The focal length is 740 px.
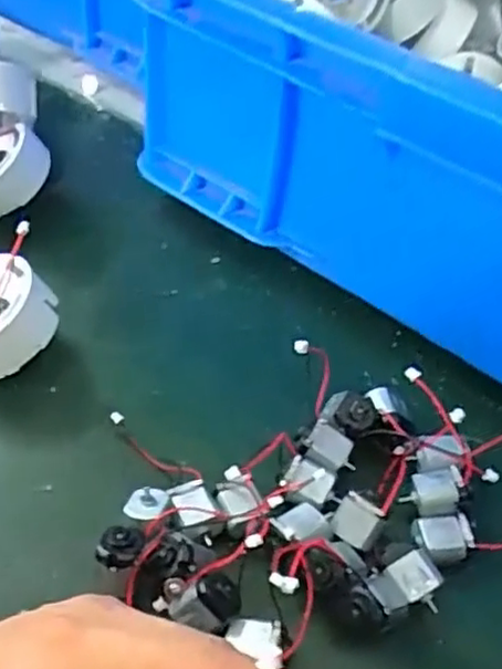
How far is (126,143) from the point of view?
1.552ft

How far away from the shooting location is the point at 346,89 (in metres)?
0.303

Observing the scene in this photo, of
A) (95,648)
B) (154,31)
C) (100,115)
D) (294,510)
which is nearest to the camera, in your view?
(95,648)

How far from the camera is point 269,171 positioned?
38.4 cm

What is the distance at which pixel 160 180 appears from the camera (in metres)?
0.429

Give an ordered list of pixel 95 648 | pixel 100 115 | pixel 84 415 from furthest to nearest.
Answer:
pixel 100 115
pixel 84 415
pixel 95 648

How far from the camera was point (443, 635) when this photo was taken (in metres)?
0.284

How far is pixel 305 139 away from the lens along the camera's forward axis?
351 mm

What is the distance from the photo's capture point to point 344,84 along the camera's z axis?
302 mm

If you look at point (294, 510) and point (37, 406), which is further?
point (37, 406)

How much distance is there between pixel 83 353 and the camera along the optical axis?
0.365m

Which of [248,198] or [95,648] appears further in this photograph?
[248,198]

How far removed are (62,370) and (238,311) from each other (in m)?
0.098

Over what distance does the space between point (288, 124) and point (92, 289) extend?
131mm

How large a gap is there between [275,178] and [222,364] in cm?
9.7

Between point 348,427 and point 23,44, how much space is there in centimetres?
39.7

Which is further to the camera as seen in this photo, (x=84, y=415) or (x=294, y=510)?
(x=84, y=415)

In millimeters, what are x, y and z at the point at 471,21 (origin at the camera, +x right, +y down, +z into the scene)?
(132, -187, 469)

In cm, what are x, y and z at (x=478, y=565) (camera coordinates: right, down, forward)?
(9.4, 9.5, 30.3)

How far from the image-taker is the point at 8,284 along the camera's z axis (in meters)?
0.342

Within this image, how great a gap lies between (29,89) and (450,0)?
0.821ft

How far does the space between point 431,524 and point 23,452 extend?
0.179 m

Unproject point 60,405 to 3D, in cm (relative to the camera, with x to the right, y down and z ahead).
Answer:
(-9.0, 3.3, 34.4)
